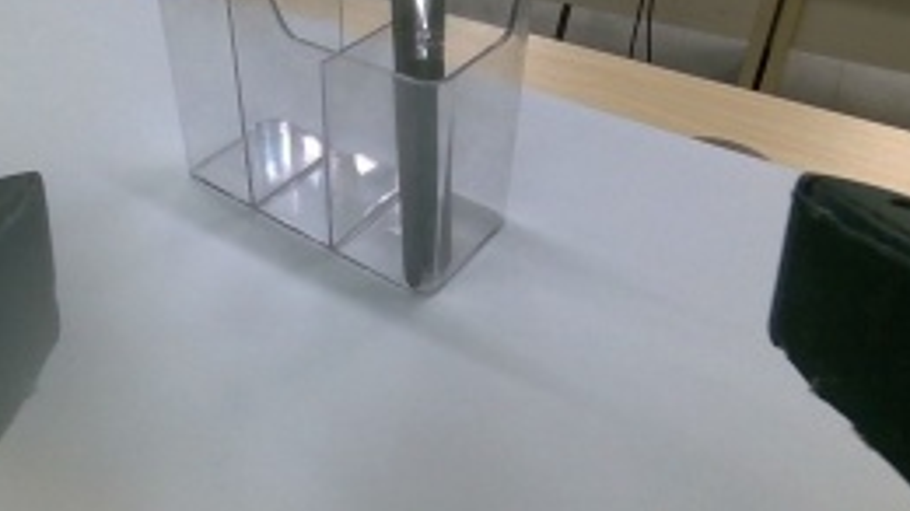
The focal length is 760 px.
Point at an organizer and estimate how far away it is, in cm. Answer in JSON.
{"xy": [281, 120], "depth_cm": 26.6}
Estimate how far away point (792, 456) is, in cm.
20.9
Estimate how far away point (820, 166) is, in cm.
35.8
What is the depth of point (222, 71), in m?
0.278
